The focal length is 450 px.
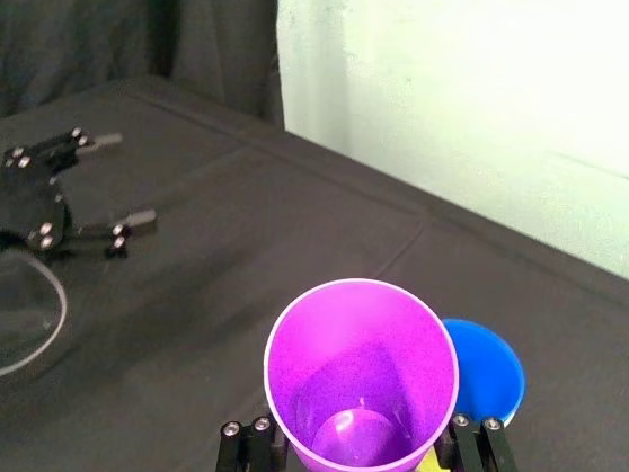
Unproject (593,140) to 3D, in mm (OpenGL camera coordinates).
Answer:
(380, 130, -591)

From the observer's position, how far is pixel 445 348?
150mm

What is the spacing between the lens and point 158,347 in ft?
1.171

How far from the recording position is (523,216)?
0.725 meters

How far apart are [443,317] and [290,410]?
9.21 inches

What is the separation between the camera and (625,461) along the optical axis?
10.90 inches

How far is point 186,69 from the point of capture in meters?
0.834

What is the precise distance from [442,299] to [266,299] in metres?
0.154

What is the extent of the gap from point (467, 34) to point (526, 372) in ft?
1.675

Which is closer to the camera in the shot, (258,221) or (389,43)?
(258,221)

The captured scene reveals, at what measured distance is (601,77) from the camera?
0.549m

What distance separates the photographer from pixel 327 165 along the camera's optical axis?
54.6 centimetres

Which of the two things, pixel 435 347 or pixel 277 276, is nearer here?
pixel 435 347

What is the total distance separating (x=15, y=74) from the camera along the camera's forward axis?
66.4 cm

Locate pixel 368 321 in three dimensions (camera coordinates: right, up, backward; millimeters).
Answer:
(21, -33, -171)

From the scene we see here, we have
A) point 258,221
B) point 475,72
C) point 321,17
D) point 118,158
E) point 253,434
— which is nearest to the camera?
point 253,434

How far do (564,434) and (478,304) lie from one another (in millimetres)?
118

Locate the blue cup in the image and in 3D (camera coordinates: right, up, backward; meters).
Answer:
(485, 377), at (0.098, -0.082, -0.250)
